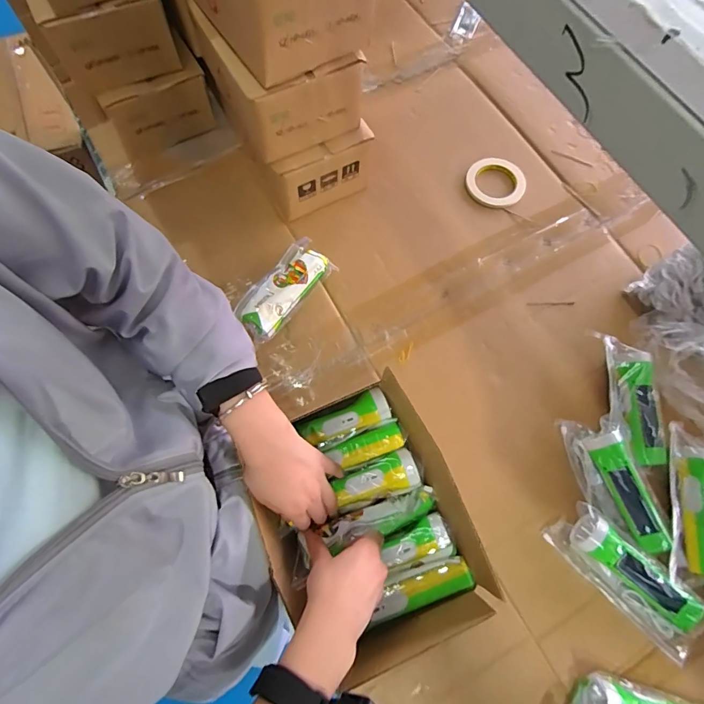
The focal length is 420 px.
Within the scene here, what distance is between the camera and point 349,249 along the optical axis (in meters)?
0.746

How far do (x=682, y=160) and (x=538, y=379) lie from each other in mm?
494

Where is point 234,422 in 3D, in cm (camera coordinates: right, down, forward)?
(-10.6, 6.3, 37.6)

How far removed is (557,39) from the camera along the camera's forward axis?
0.233 m

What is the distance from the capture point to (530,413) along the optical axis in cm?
64.4

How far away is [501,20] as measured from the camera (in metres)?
0.257

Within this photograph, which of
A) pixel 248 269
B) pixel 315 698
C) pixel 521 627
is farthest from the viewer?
pixel 248 269

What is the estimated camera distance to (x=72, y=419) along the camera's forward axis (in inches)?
9.36

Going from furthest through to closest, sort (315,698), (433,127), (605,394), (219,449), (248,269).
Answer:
1. (433,127)
2. (248,269)
3. (605,394)
4. (219,449)
5. (315,698)

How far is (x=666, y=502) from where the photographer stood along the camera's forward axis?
23.44 inches

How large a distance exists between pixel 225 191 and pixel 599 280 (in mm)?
702

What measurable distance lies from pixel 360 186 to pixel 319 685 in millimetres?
742

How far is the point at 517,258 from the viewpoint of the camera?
29.22 inches

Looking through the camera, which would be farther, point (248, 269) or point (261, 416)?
point (248, 269)

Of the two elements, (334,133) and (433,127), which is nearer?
(334,133)

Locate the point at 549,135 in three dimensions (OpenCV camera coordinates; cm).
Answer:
(40.2, -44.2, 84.9)

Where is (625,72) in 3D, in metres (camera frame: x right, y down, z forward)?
(0.138, -0.141, 0.211)

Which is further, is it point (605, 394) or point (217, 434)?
point (605, 394)

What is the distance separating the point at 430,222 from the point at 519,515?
0.514 metres

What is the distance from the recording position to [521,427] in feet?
2.094

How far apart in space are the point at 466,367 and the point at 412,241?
0.841ft

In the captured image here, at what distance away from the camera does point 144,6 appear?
0.629 meters

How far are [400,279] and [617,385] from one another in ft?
1.245
